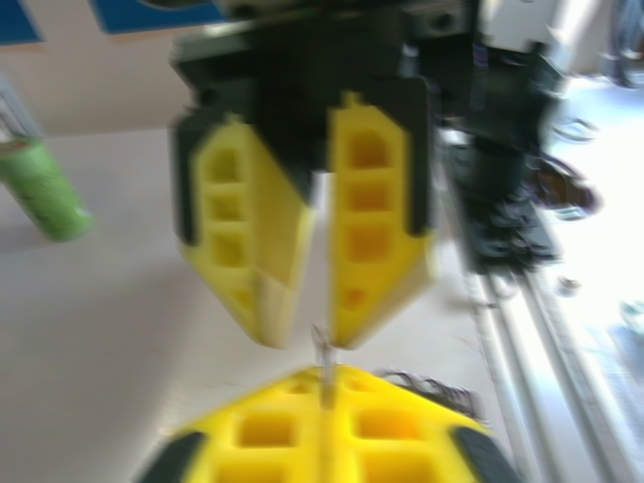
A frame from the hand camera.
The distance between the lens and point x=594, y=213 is 0.385 meters.
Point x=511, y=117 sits 0.310 meters from the camera.
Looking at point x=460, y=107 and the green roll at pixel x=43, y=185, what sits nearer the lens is point x=460, y=107.
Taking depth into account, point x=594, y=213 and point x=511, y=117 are 0.157 meters apart.
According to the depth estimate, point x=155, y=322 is 0.344 meters from the camera.
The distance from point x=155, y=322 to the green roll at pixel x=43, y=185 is 0.199 meters.
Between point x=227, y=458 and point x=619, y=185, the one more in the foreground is point x=227, y=458.
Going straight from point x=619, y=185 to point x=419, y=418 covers 0.464 meters.
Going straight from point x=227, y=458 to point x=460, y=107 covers 0.124 meters.
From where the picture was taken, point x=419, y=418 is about 0.068 meters away.
